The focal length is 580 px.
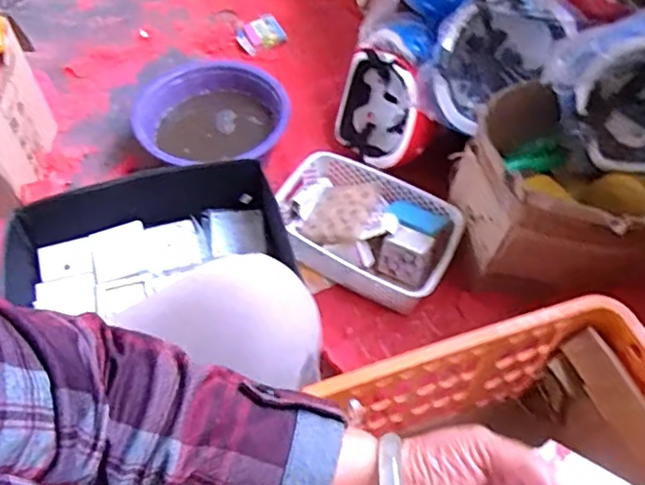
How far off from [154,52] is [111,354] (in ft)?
3.978

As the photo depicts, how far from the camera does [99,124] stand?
1.258 meters

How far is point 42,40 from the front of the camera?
1.522 metres

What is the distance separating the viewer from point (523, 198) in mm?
773

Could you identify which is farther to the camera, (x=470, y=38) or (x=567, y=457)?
(x=470, y=38)

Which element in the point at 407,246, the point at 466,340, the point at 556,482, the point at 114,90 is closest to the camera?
the point at 556,482

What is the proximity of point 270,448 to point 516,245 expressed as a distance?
613 millimetres

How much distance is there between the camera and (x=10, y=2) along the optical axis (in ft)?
5.132

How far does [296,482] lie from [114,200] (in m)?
0.690

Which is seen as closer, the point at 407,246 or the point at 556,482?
the point at 556,482

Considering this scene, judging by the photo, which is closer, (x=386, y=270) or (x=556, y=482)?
(x=556, y=482)

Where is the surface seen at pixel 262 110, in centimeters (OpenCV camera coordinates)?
(-12.7, -27.2, 118.6)

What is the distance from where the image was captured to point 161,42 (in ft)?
4.578

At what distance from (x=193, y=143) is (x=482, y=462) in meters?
0.931

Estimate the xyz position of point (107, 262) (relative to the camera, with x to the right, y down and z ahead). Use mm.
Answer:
(-364, 33, 957)

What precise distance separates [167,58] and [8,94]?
462mm

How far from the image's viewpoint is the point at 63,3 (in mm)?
1588

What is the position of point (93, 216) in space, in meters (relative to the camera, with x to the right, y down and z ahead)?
(-0.377, -0.042, 0.929)

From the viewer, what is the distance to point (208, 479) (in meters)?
0.339

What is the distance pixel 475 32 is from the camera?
0.970 m

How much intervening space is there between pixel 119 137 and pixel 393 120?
1.917 feet

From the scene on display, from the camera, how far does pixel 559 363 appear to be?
71.2 centimetres

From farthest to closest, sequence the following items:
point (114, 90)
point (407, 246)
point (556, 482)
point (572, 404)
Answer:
point (114, 90)
point (407, 246)
point (572, 404)
point (556, 482)
